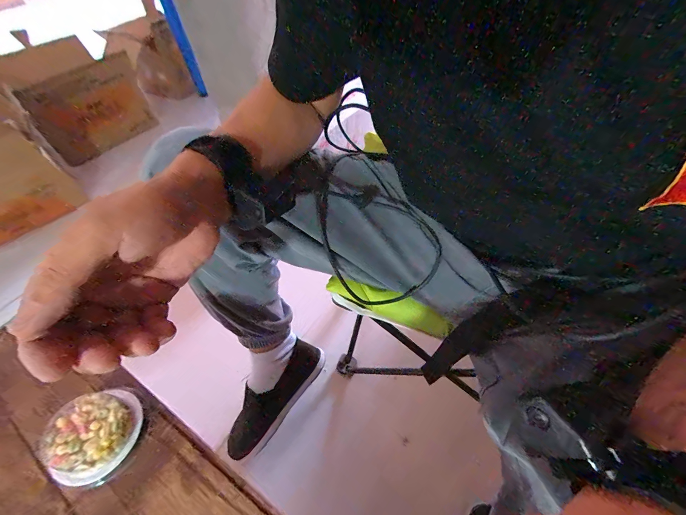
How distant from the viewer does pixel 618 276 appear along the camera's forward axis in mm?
255

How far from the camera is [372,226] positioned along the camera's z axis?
364mm

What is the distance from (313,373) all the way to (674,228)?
21.41 inches

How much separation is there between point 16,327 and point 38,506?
0.177m

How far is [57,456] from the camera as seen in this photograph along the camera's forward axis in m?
0.226

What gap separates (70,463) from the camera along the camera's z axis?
226 mm

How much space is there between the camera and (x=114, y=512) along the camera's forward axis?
0.730ft

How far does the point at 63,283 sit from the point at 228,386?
0.574m

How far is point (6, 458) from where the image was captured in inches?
9.89

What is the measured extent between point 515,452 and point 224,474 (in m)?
0.243

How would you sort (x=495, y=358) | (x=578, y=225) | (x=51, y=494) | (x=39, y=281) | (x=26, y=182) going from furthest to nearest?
(x=26, y=182), (x=495, y=358), (x=578, y=225), (x=51, y=494), (x=39, y=281)

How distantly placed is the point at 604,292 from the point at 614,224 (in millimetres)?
61

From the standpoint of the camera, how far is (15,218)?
0.941 metres

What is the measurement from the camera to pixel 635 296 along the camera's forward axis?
9.53 inches

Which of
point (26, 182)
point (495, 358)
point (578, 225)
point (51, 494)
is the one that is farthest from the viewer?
point (26, 182)

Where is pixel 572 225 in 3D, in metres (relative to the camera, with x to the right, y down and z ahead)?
(0.220, -0.031, 0.287)

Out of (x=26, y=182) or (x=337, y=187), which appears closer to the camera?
(x=337, y=187)

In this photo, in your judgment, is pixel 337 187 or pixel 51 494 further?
pixel 337 187

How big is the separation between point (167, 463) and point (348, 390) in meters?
0.472

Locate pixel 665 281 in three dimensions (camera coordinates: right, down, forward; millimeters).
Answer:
(248, 18, 231)

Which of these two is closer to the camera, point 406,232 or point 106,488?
point 106,488

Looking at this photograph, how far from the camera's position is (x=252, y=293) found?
441 mm

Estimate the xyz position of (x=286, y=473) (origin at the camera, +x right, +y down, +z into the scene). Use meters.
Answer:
(-0.110, 0.421, 0.584)
